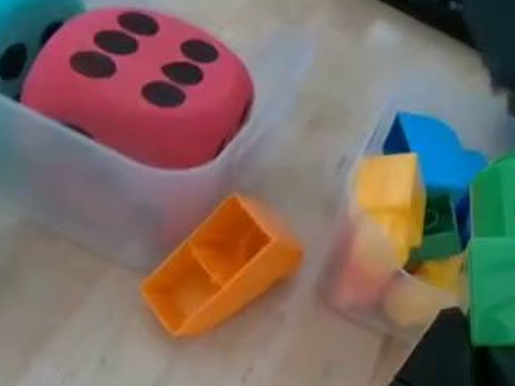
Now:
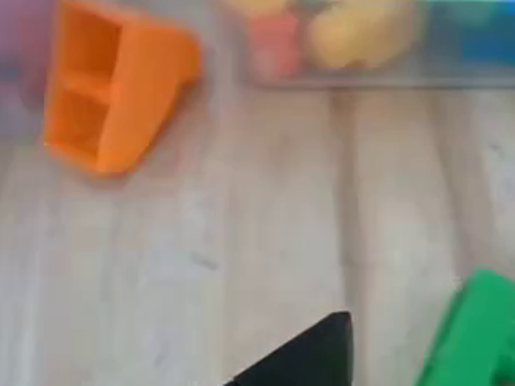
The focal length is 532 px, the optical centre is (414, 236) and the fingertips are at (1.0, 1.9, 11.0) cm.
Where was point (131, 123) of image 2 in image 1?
[224, 304]
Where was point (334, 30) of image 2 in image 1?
[410, 299]
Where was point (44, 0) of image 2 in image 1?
[216, 192]
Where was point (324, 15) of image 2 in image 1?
[408, 287]
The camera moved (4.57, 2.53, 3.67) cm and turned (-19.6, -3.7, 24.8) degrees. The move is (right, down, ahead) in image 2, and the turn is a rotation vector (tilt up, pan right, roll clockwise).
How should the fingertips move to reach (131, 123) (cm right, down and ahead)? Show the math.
Match in image 1: (224, 304)
Lens distortion: small
Corrected for the turn = (224, 304) rotated by (19.6, 3.7, -24.8) degrees = (269, 191)
Parallax in x = 269 - 131 = 138 px
Pixels from centre = 269 - 414 = -145 px
Depth = (focal length * move right - pixels from centre * move ahead) / parallax = (532 * 4.57 - (-145) * 3.67) / 138 = (2431.24 - (-532.15)) / 138 = 2963.39 / 138 = 21.5 cm
Right of the camera = (x - centre x) * depth / focal length = (131 - 414) * 21.5 / 532 = -11.4 cm
Down from the camera = (y - centre y) * depth / focal length = (123 - 236) * 21.5 / 532 = -4.6 cm
Offset = (right, down, depth) - fingertips = (-11.4, -4.6, 21.5) - (1.0, 1.9, 11.0) = (-12.4, -6.5, 10.5) cm
Between the fingers? no
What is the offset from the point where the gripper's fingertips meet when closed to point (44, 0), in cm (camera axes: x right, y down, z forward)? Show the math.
Match in image 1: (216, 192)
Lens distortion: small
Corrected for the turn = (216, 192) rotated by (19.6, 3.7, -24.8) degrees = (203, 93)
Parallax in x = 203 - 44 = 159 px
Pixels from centre = 203 - 414 = -211 px
Depth = (focal length * move right - pixels from centre * move ahead) / parallax = (532 * 4.57 - (-211) * 3.67) / 159 = (2431.24 - (-774.37)) / 159 = 3205.61 / 159 = 20.2 cm
Right of the camera: about -14.3 cm
Down from the camera: about -9.0 cm
Offset = (right, down, depth) - fingertips = (-14.3, -9.0, 20.2) - (1.0, 1.9, 11.0) = (-15.3, -10.9, 9.2) cm
Between the fingers? no
